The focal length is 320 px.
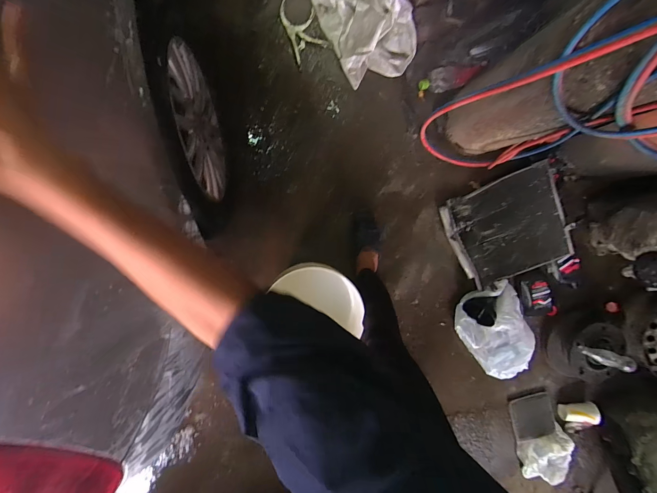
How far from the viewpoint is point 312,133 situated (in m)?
1.163

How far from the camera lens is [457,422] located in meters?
1.350

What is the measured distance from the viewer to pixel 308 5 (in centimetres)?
109.2

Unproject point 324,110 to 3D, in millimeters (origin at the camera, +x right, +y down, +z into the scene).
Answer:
(-13, -487, 1154)

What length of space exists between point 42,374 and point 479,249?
128.1 cm

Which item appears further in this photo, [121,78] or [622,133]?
[622,133]

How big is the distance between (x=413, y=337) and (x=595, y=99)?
966mm

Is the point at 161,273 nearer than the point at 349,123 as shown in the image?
Yes

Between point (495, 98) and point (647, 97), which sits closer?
point (647, 97)

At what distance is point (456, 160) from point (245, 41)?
0.836 m

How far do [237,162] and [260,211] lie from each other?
0.189 metres

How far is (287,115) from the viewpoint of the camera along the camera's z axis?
114.4 centimetres

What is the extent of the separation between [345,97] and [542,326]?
3.774 feet

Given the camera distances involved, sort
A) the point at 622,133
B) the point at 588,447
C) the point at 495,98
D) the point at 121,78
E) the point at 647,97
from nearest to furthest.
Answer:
the point at 121,78 → the point at 647,97 → the point at 622,133 → the point at 495,98 → the point at 588,447

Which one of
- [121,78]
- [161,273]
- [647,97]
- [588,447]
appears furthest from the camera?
[588,447]

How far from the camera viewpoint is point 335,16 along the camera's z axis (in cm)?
109.8

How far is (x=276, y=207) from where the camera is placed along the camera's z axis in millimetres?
1191

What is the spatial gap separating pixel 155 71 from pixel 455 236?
1077 millimetres

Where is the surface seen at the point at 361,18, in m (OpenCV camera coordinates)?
(0.111, -0.763, 1.078)

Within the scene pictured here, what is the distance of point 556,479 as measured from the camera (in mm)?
1274

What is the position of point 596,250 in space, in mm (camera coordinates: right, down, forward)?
(958, 14, 1150)

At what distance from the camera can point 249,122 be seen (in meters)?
1.124

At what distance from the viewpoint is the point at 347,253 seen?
3.859ft
